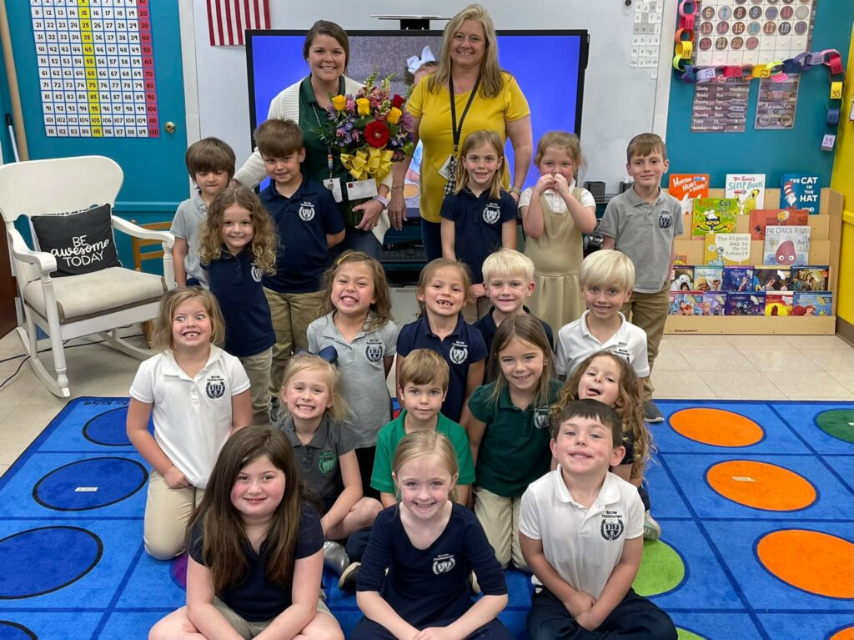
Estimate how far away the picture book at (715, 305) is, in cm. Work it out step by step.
Edge pixels: (702, 303), (726, 303)
True size ≈ 14.5 cm
Size in the image = 726 − 702 = 24 px
Focal length ≈ 800 px
Distance from the camera = focal length × true size / size in the image = 800 × 14.5 / 24 = 483.3 cm
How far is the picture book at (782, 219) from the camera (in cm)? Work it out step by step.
Edge pixels: (749, 224), (808, 223)
True size ≈ 35.5 cm
Size in the image = √((808 − 749)² + (224 − 223)²) = 59 px
Distance from the camera = focal length × true size / size in the image = 800 × 35.5 / 59 = 481.4 cm
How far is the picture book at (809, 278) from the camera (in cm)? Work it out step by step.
Edge pixels: (789, 278), (828, 278)
True size ≈ 23.4 cm
Size in the image = 828 − 789 = 39 px
Distance from the camera = focal length × true size / size in the image = 800 × 23.4 / 39 = 480.0 cm
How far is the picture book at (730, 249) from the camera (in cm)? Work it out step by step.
Edge pixels: (704, 249), (750, 249)
True size ≈ 27.6 cm
Size in the image = 750 − 704 = 46 px
Distance from the camera = focal length × true size / size in the image = 800 × 27.6 / 46 = 480.0 cm
